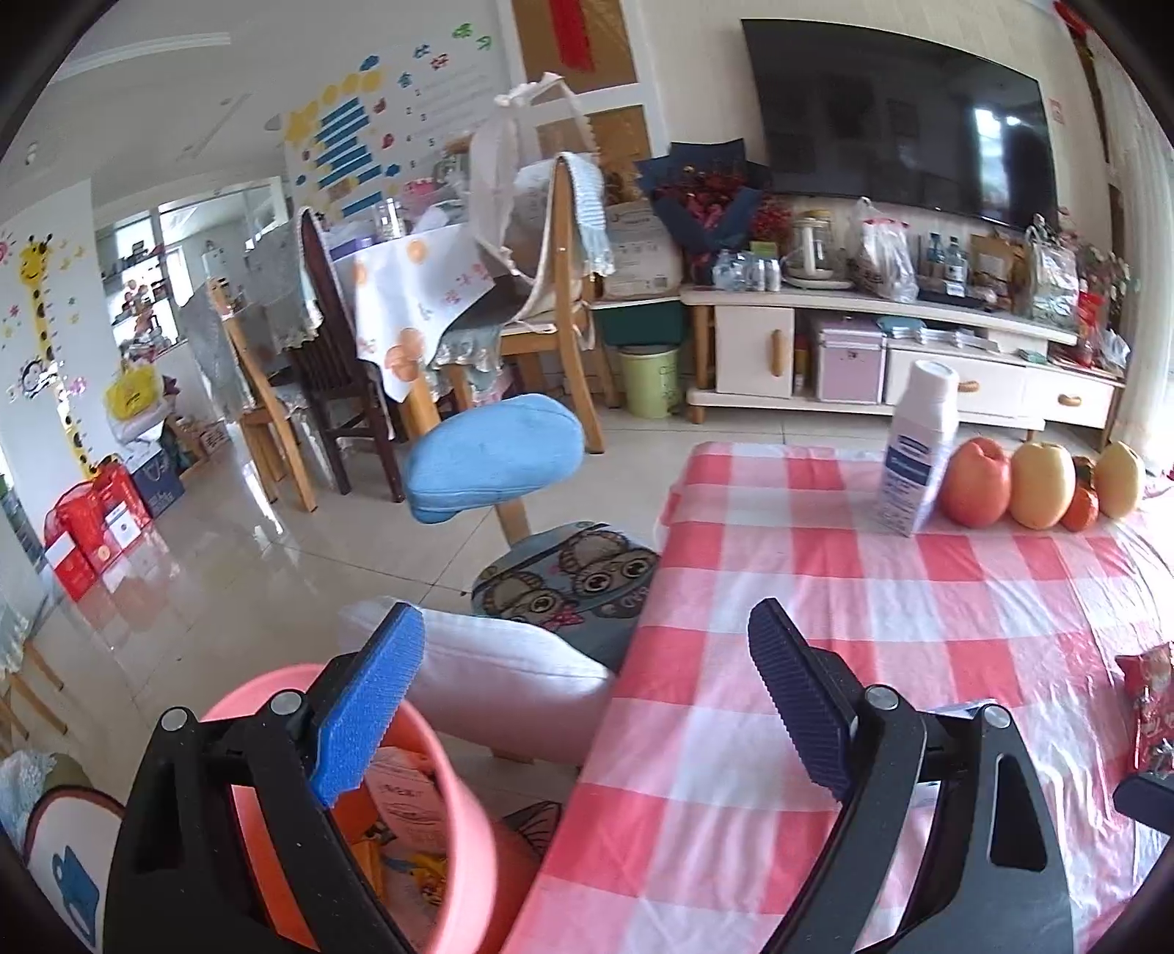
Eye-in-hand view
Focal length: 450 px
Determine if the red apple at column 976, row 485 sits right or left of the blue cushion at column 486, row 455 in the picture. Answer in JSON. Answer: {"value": "right"}
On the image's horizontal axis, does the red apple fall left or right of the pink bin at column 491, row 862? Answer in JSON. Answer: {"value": "right"}
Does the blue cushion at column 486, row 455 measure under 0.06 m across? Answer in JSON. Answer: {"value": false}
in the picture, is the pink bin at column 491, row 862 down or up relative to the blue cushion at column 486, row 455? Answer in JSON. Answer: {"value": "down"}
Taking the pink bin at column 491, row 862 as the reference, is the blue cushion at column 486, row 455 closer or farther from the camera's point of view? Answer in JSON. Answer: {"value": "farther"}
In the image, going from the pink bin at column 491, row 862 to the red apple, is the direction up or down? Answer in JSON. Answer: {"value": "up"}
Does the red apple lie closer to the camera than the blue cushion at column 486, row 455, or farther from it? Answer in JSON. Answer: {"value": "closer"}
